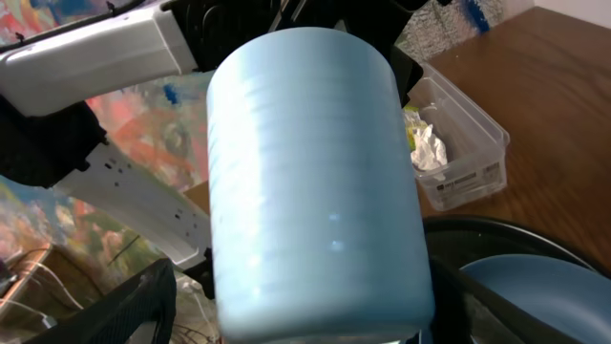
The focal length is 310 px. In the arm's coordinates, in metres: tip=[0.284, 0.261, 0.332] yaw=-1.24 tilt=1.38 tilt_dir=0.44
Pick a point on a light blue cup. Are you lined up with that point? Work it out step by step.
Light blue cup: pixel (323, 275)
Going straight down, the gripper lands at: (302, 284)
Error right in the picture ≈ 0.016 m
Error up in the picture ≈ -0.014 m, ignoring height (the point only appears above the landing spot because of the viewpoint)
Picture right, in the arm's axes = (cos(yaw), sin(yaw)) = (cos(-1.24), sin(-1.24)) = (0.325, -0.946)
Picture up, in the arm's axes = (-sin(yaw), cos(yaw)) = (0.946, 0.325)
Move = error right × picture right + error up × picture up = 0.016 × (0.325, -0.946) + (-0.014) × (0.946, 0.325) = (-0.008, -0.020) m
Target = tip + move = (0.284, 0.261) + (-0.008, -0.020) = (0.276, 0.241) m
Distance to move = √((-0.008)² + (-0.020)²) = 0.022 m
Lined up (within 0.02 m)? 0.022 ≥ 0.02, so no
